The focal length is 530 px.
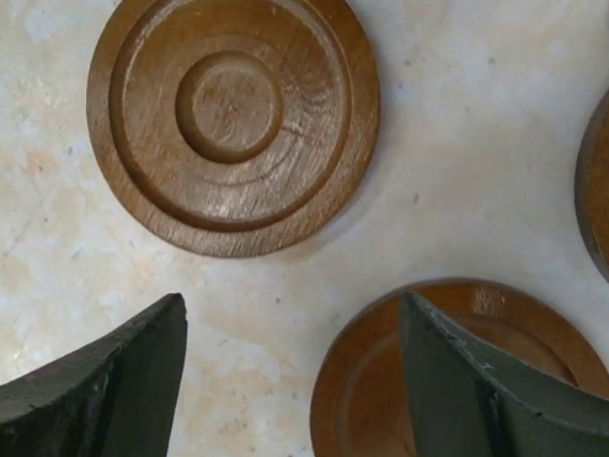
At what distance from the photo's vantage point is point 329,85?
0.610ft

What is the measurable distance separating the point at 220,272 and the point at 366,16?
4.33 inches

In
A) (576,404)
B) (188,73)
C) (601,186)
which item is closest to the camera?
(576,404)

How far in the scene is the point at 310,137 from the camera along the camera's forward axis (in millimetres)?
189

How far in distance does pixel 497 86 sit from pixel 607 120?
3.7cm

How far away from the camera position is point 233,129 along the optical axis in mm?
196

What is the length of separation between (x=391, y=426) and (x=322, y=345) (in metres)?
0.04

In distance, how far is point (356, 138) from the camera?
0.19 m

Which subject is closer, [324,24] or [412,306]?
[412,306]

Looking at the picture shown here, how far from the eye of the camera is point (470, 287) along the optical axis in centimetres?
18.5

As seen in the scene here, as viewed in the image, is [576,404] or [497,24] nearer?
[576,404]

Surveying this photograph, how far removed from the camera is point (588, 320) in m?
0.19

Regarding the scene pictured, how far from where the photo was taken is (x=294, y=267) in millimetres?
205

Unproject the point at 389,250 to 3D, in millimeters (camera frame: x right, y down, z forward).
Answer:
(32, 8, 198)

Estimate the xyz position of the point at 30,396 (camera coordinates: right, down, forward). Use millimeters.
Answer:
(-41, 25, 78)

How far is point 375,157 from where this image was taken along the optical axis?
0.641ft

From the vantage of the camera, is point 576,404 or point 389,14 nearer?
point 576,404

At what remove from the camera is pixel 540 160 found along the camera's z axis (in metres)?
0.19

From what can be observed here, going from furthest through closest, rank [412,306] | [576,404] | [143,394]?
[412,306] → [143,394] → [576,404]

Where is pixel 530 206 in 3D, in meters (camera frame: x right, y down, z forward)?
(0.081, -0.008, 0.188)

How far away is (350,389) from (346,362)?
0.43 inches

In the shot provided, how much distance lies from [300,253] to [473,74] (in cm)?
8.9

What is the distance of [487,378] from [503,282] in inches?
4.49
